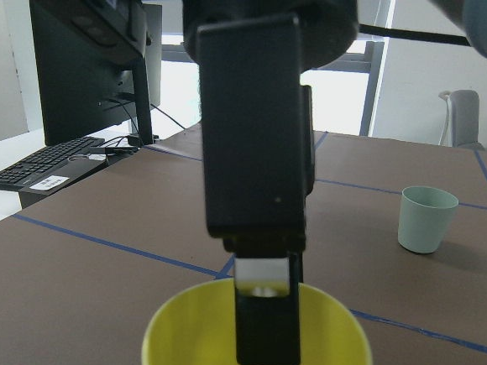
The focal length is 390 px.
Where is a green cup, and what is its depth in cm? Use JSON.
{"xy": [427, 207], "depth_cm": 55.4}
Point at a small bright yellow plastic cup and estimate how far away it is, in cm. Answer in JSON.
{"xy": [188, 357], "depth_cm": 14.8}
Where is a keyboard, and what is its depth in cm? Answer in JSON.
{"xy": [24, 172], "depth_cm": 104.6}
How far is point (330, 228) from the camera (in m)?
0.656
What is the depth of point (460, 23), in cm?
25.4
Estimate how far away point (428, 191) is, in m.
0.602
